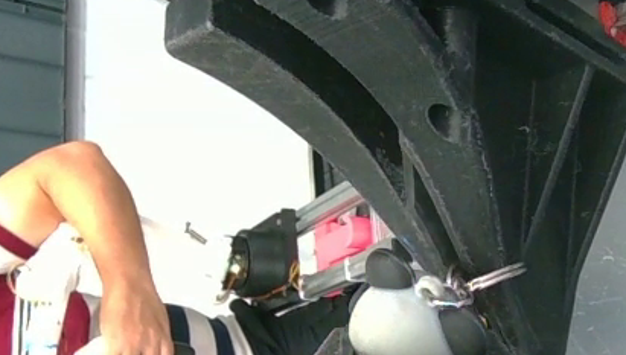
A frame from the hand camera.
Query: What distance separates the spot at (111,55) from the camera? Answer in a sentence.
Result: It's 7.9 feet away.
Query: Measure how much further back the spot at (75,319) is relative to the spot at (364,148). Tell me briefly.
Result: by 2.3 feet
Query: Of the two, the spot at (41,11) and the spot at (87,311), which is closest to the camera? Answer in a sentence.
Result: I'd say the spot at (87,311).
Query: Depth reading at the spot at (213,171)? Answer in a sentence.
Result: It's about 8.0 feet away.
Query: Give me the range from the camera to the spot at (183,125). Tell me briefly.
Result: 8.0 feet, roughly.
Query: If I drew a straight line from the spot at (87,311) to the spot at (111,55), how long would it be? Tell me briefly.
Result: Around 5.6 feet.
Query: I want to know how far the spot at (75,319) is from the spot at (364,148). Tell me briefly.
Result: Just about 2.6 feet.
